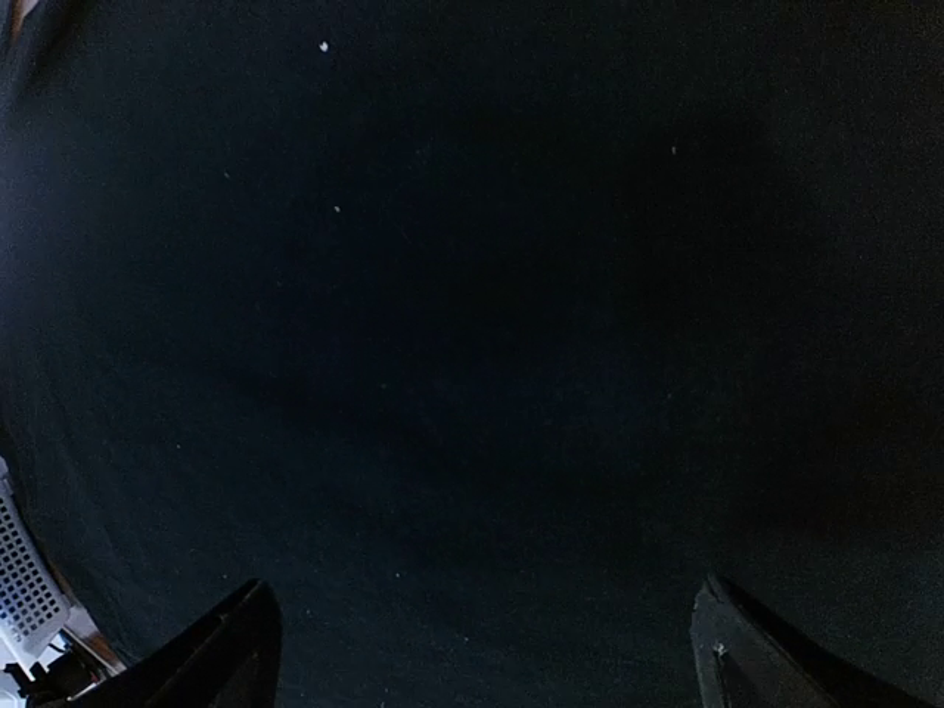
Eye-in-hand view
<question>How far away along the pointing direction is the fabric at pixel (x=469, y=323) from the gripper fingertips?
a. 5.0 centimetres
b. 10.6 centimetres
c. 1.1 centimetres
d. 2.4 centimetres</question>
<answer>a</answer>
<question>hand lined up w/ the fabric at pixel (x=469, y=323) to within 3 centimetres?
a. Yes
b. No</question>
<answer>b</answer>
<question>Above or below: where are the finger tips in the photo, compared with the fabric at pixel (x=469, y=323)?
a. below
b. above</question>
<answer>a</answer>
